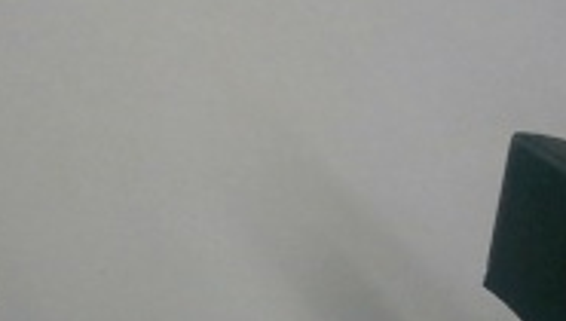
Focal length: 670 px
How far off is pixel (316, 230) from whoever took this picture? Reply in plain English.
I'd say 17.0 centimeters.

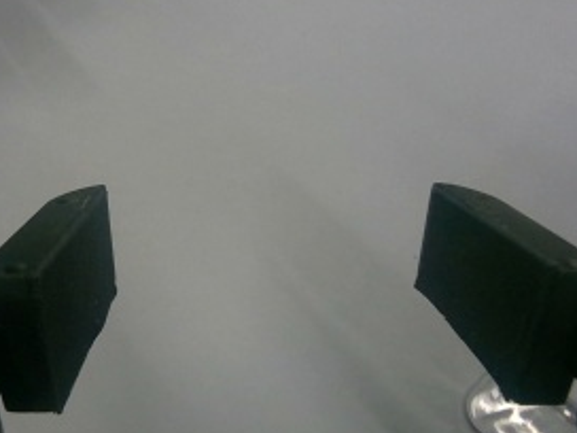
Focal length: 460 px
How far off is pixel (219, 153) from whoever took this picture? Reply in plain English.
I'd say 21.6 centimeters.

